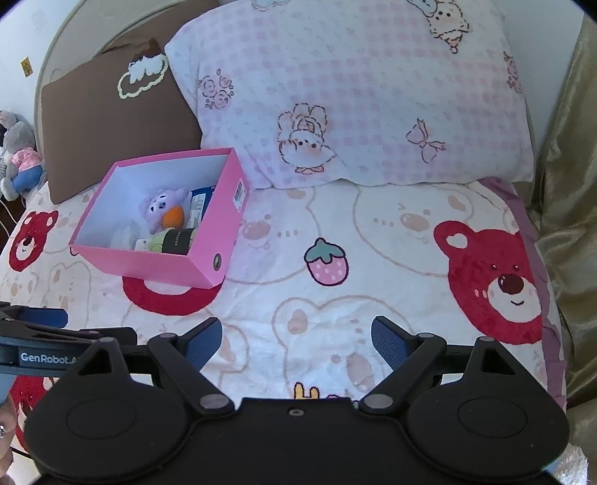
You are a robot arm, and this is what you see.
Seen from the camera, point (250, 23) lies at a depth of 34 centimetres.
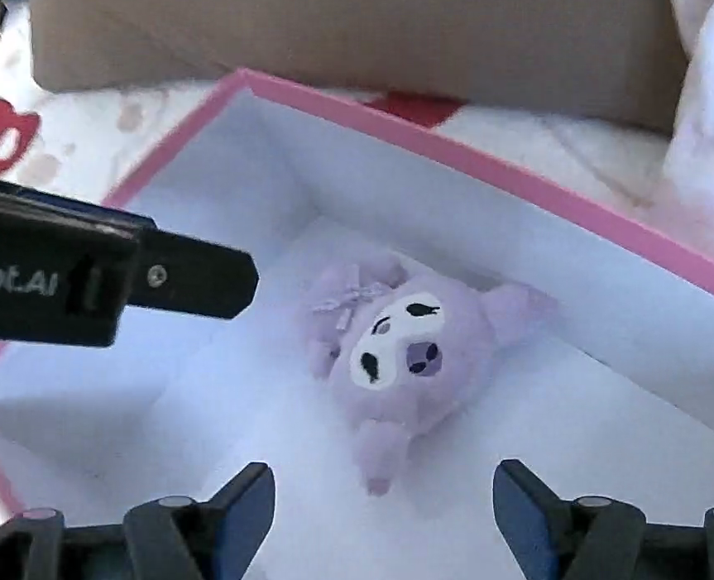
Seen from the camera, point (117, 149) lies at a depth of 45 centimetres.
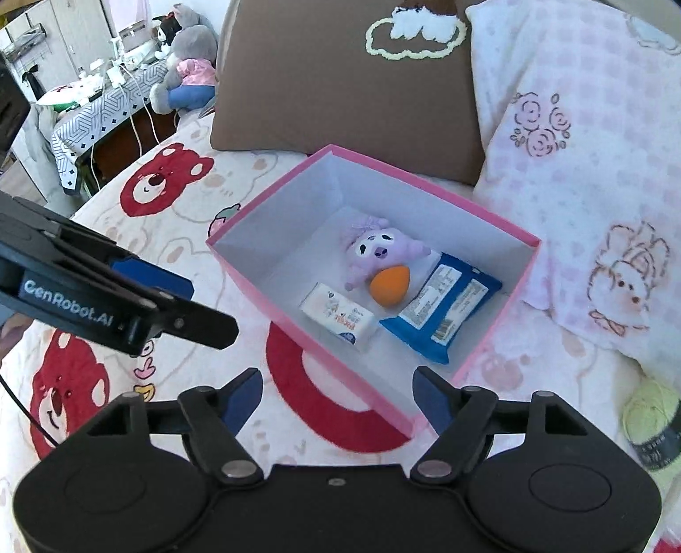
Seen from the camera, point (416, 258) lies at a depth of 38 centimetres.
